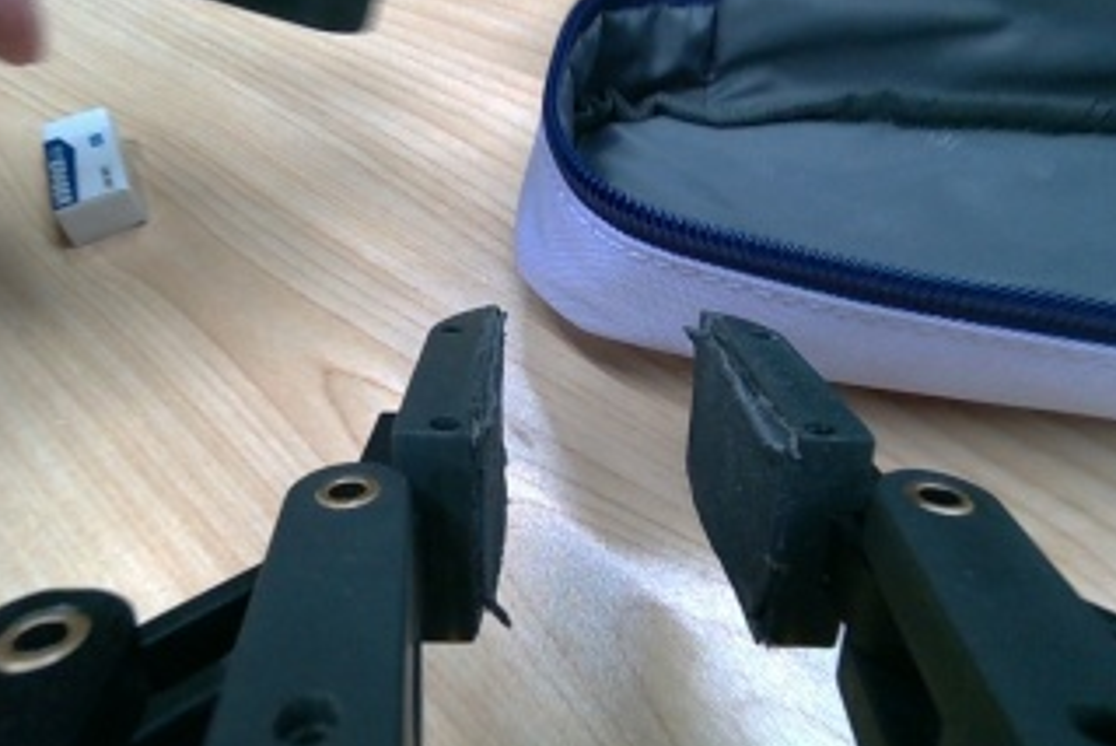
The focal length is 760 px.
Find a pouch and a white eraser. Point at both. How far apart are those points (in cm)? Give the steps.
Pouch: at (907, 145), depth ≈ 18.0 cm
White eraser: at (92, 201), depth ≈ 17.8 cm
Offset in the image plane ≈ 19.4 cm
Depth offset = 18.0 − 17.8 = 0.2 cm
Total distance = √(offset in the image plane² + depth offset²) = √(19.4² + 0.2²) = 19.4 cm
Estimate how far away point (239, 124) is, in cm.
21.5
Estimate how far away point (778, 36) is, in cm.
19.0
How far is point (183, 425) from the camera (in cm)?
14.9
